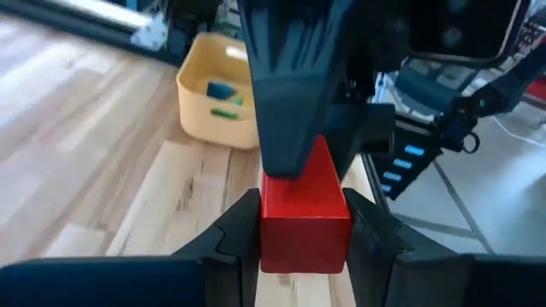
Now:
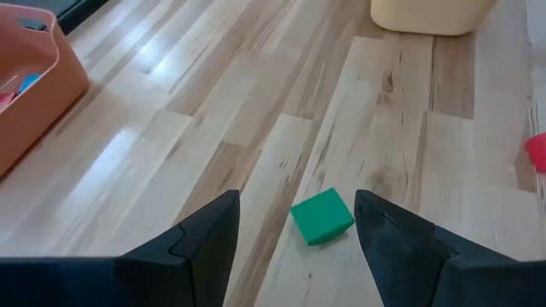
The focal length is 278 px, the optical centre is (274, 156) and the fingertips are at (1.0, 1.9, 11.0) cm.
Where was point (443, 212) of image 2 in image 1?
out of view
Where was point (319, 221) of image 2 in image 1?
out of view
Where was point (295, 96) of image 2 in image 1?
[91, 202]
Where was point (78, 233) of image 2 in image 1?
out of view
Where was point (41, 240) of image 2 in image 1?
out of view
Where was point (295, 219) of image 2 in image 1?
out of view
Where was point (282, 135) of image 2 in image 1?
[65, 251]
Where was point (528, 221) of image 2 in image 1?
out of view
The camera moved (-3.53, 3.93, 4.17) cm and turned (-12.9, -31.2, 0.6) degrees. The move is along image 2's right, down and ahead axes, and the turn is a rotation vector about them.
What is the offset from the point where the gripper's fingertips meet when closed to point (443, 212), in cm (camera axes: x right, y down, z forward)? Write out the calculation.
Same point in image 1: out of view, so can't triangulate
Depth by eye ≈ 20.8 cm
Right of the camera ≈ 12.8 cm
Down from the camera ≈ 4.3 cm
Offset = (right, down, depth) - fingertips = (12.8, 4.3, 20.8) - (1.0, 1.9, 11.0) = (11.8, 2.4, 9.8) cm
Between the fingers? no
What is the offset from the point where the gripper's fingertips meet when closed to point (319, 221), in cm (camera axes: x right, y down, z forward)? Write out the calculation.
Same point in image 1: out of view, so can't triangulate
Depth by eye ≈ 19.8 cm
Right of the camera = (x - centre x) * depth / focal length = (319 - 274) * 19.8 / 278 = 3.2 cm
Down from the camera = (y - centre y) * depth / focal length = (221 - 156) * 19.8 / 278 = 4.6 cm
Offset = (right, down, depth) - fingertips = (3.2, 4.6, 19.8) - (1.0, 1.9, 11.0) = (2.2, 2.7, 8.8) cm
Between the fingers? no
